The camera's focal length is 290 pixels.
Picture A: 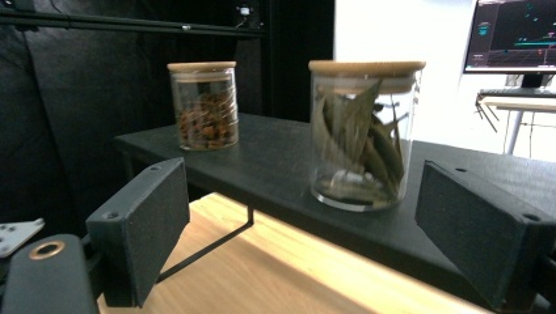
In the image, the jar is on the right.
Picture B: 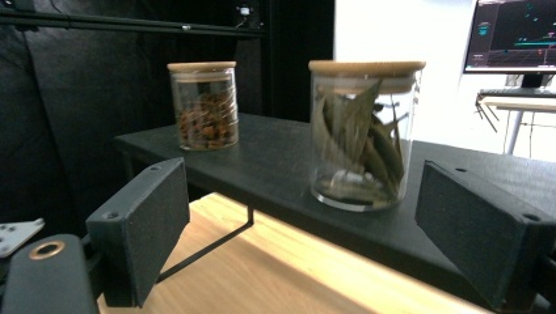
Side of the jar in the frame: right.
